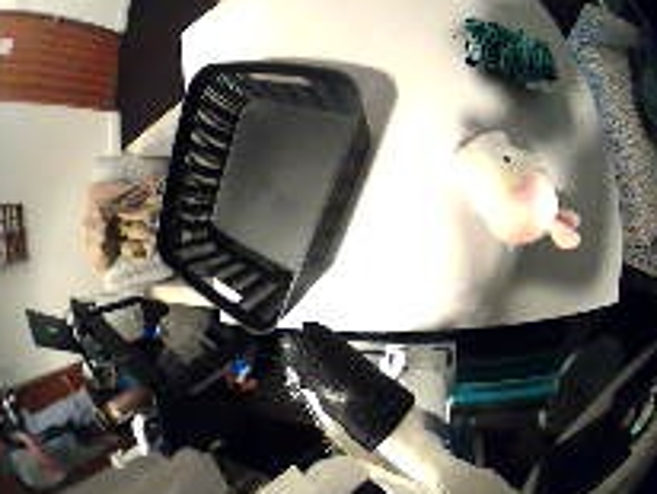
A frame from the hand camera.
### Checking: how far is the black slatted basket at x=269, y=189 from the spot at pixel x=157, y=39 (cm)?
257.9cm

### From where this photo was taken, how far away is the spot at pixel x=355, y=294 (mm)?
409mm

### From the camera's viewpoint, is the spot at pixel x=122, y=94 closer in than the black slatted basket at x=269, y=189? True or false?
false

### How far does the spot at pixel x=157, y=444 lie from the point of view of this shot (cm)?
59.5cm

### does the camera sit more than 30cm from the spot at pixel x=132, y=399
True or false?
true

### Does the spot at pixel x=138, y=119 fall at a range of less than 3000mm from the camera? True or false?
true

